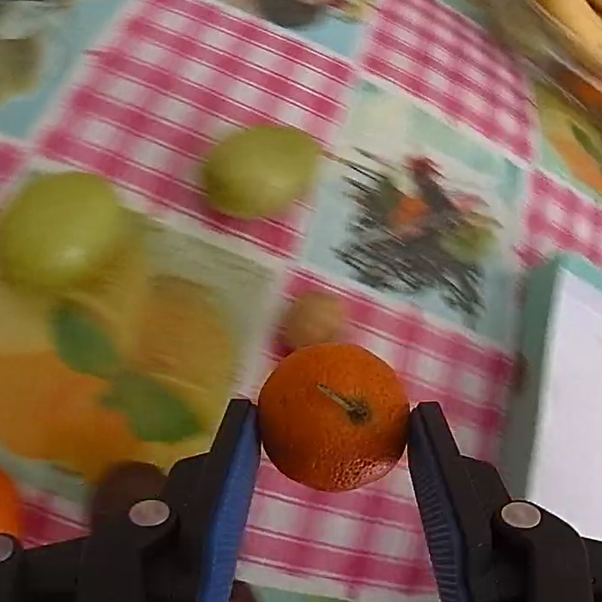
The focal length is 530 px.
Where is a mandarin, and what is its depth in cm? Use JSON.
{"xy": [334, 413], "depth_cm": 11.2}
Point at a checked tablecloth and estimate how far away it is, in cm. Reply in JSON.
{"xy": [147, 83], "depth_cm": 22.4}
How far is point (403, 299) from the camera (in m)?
0.24
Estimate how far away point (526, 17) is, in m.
0.31
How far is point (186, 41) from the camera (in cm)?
24.0
